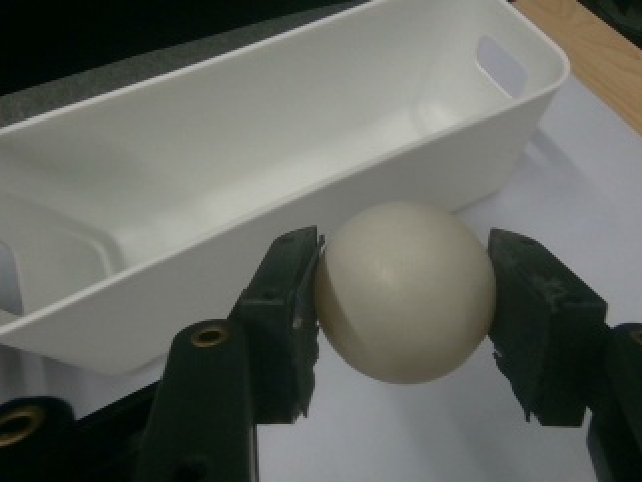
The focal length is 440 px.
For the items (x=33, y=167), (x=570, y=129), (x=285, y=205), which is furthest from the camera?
(x=570, y=129)

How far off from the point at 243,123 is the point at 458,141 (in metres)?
0.123

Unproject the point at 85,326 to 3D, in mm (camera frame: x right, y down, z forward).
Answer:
(-90, 33, 176)

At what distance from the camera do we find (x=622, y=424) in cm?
6.0

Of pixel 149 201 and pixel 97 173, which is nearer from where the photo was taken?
pixel 97 173

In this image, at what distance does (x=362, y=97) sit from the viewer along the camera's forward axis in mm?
278

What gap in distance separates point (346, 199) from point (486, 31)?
140mm

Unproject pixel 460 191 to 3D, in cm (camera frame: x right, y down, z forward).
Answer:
(8.0, -2.8, 24.3)

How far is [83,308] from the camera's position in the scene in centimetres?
16.5

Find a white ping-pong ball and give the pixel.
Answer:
(406, 292)

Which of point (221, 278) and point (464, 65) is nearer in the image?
point (221, 278)

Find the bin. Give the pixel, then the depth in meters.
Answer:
[235,129], 0.253 meters

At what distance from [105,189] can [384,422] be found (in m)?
0.194

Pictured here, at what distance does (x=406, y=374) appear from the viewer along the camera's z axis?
3.33 inches

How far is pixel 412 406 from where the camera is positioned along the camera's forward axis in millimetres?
220

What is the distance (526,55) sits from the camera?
0.221 meters

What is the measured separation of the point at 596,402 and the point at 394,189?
0.148m

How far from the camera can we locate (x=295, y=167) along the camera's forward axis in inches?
11.59

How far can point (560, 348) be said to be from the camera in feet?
0.222
